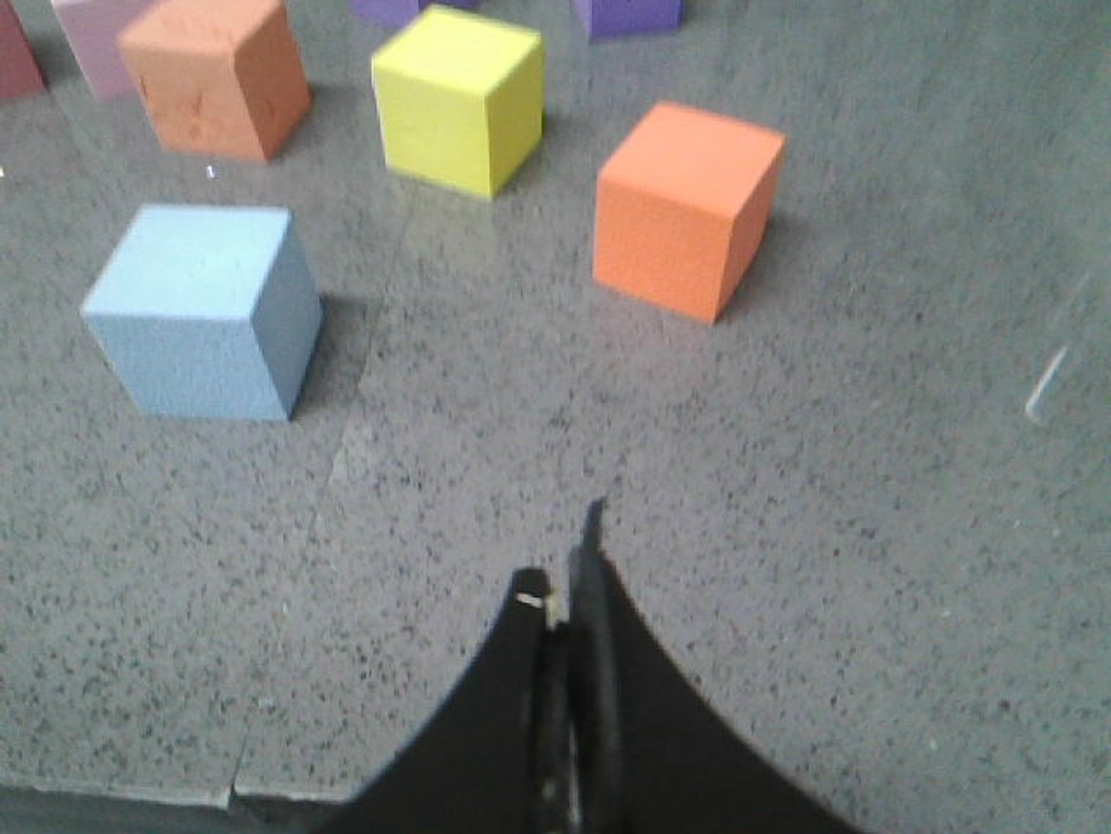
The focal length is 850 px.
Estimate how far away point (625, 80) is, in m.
0.500
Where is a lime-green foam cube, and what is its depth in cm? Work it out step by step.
Location: (460, 73)
Edges: (372, 75), (541, 123)
Size in pixels = √((541 - 372)² + (123 - 75)²) = 176 px
Physical size ≈ 8.9 cm
Distance from the camera = focal length · physical size / size in pixels = 850 · 8.9 / 176 = 43.0 cm
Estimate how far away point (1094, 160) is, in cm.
44.9
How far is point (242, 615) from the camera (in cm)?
28.7
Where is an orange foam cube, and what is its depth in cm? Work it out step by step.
Location: (688, 183)
Edges: (653, 301), (707, 111)
Size in pixels = √((707 - 653)² + (301 - 111)²) = 198 px
Physical size ≈ 8.4 cm
Distance from the camera = focal length · physical size / size in pixels = 850 · 8.4 / 198 = 36.1 cm
